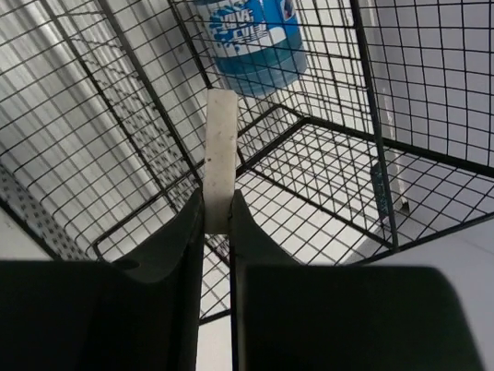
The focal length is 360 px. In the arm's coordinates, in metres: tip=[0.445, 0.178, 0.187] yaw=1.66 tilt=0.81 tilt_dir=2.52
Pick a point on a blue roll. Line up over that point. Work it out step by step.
Blue roll: pixel (251, 18)
Spot straight below the gripper: (105, 121)
Error right in the picture: about 0.069 m
Error up in the picture: about 0.073 m
Picture right, in the arm's axes = (cos(yaw), sin(yaw)) = (cos(1.66), sin(1.66)) = (-0.089, 0.996)
Picture up, in the arm's axes = (-sin(yaw), cos(yaw)) = (-0.996, -0.089)
Move = error right * picture right + error up * picture up = 0.069 * (-0.089, 0.996) + 0.073 * (-0.996, -0.089) = (-0.079, 0.062) m
Target = tip + move = (0.445, 0.178) + (-0.079, 0.062) = (0.366, 0.240) m
Length of the move = sqrt((-0.079)^2 + 0.062^2) = 0.100 m
Already lined up (within 0.02 m)? 0.100 >= 0.02, so no
